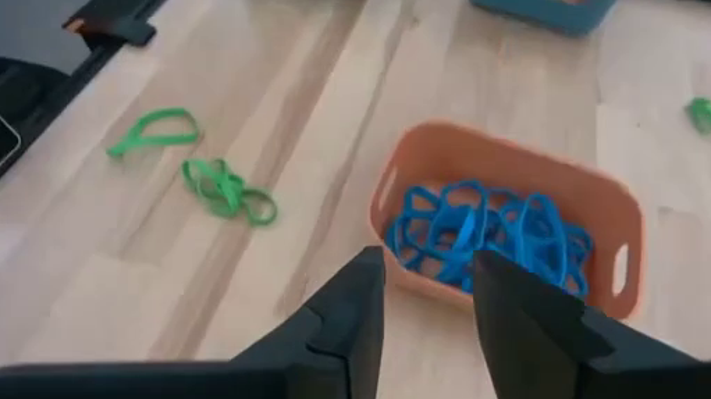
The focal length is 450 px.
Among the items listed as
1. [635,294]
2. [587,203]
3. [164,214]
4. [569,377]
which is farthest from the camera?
[164,214]

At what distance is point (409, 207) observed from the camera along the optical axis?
0.31 metres

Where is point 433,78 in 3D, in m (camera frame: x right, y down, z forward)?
(0.070, -0.108, 0.396)

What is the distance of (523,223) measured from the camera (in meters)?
0.28

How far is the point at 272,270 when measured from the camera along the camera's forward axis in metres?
0.30

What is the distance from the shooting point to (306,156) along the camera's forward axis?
13.62 inches

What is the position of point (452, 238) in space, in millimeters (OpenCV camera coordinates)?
(63, 25, 288)

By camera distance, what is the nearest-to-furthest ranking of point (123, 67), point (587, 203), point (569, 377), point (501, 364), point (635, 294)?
point (569, 377) < point (501, 364) < point (635, 294) < point (587, 203) < point (123, 67)

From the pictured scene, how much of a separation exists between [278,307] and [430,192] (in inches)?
4.99

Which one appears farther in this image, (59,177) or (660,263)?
(59,177)

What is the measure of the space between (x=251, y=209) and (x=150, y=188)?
0.07m

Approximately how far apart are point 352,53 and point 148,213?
0.721 ft

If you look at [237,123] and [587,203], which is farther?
[237,123]

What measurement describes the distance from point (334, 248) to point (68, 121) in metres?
0.23

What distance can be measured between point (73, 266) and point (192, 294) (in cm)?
7.9

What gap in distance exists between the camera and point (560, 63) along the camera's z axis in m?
0.41

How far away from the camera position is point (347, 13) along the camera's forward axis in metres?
0.44

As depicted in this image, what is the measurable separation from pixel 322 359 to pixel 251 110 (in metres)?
0.34

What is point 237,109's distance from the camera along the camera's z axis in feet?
1.21

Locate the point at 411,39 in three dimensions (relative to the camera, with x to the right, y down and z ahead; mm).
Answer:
(53, -152, 425)

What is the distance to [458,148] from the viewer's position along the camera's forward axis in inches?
11.70

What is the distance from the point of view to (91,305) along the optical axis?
282mm

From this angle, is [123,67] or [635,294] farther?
[123,67]
